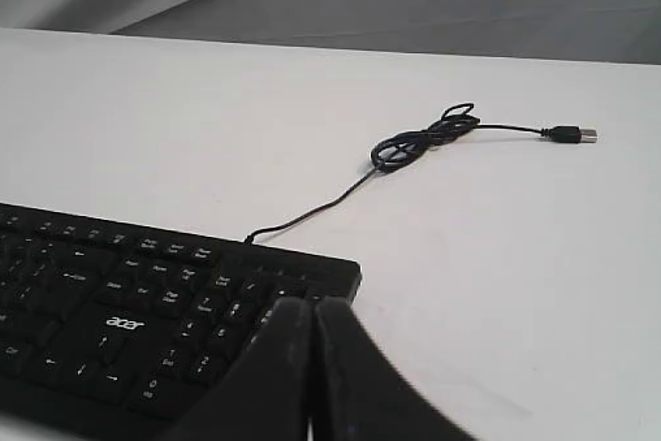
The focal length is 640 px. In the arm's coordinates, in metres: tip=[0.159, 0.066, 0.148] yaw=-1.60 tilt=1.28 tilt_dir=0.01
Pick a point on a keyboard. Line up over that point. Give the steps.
Keyboard: pixel (83, 305)
Going straight down, the gripper lands: below the image
Offset right in the image ≈ -0.141 m
Offset up in the image ≈ 0.182 m
Image right, in the arm's axes = (cos(yaw), sin(yaw)) = (cos(-1.60), sin(-1.60)) = (-0.029, -1.000)
Image up, in the arm's axes = (-sin(yaw), cos(yaw)) = (1.000, -0.029)
Move = offset right * image right + offset up * image up = -0.141 * (-0.029, -1.000) + 0.182 * (1.000, -0.029) = (0.186, 0.136) m
New position = tip + move = (0.159, 0.066) + (0.186, 0.136) = (0.345, 0.202) m
Distance to move = sqrt(0.186^2 + 0.136^2) = 0.230 m
Already lined up (within 0.02 m)? 0.230 >= 0.02, so no
